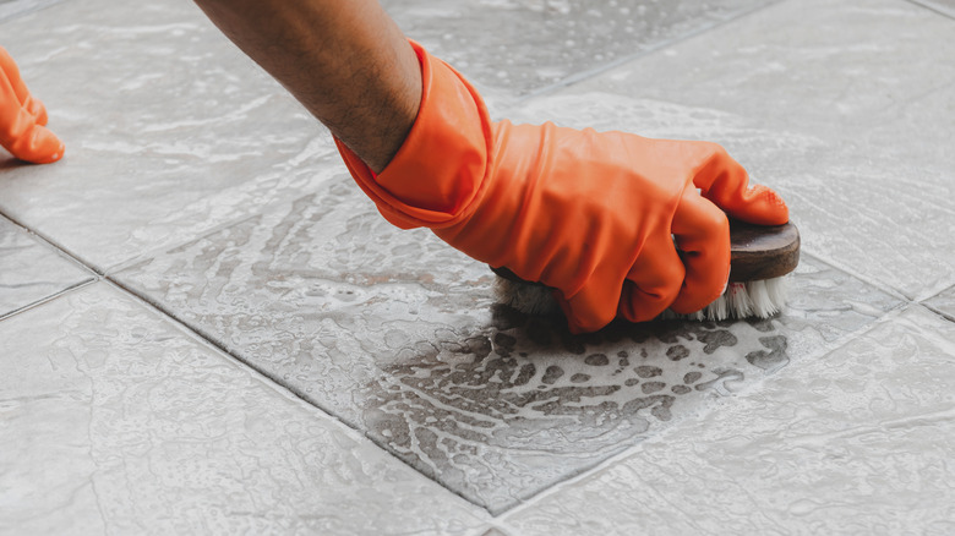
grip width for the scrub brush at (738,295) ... 57mm
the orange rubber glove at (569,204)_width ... 103mm
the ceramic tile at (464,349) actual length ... 425mm
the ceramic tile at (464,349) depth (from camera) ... 908mm
